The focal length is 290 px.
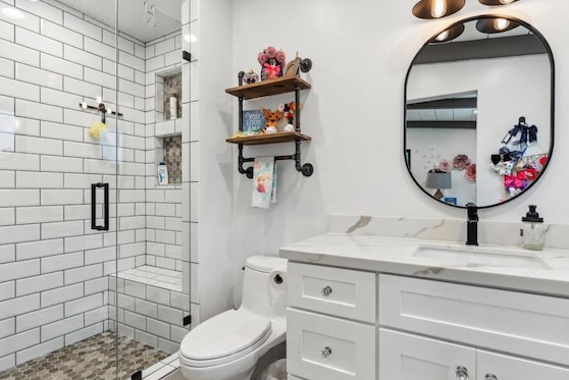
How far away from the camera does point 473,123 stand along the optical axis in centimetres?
138

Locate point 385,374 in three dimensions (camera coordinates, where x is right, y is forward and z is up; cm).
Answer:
(35, 101, -64)

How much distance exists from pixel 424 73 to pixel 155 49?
1945 mm

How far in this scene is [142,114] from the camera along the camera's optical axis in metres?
2.30

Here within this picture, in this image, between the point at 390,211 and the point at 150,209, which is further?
the point at 150,209

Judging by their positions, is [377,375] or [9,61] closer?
[377,375]

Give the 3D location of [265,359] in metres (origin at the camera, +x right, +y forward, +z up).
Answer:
(-0.10, 1.67, -0.96)

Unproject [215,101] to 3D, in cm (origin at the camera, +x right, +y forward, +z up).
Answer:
(-45, 196, 58)

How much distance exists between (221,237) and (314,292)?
3.25 ft

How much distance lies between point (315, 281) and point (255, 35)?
5.48 feet

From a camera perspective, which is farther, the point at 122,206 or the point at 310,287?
the point at 122,206

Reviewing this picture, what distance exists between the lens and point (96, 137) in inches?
79.8

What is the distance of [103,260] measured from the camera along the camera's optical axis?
208cm

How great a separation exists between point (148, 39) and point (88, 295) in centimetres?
188

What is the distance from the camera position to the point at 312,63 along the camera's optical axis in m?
1.79

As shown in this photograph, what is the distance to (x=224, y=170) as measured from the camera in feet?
6.62

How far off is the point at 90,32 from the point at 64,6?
17 centimetres

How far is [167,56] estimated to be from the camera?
88.4 inches

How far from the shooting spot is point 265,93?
6.23 feet

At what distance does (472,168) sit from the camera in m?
1.38

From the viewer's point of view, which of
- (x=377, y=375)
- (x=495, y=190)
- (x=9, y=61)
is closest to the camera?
(x=377, y=375)

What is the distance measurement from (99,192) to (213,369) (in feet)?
4.34

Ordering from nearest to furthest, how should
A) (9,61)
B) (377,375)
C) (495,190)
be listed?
(377,375)
(495,190)
(9,61)
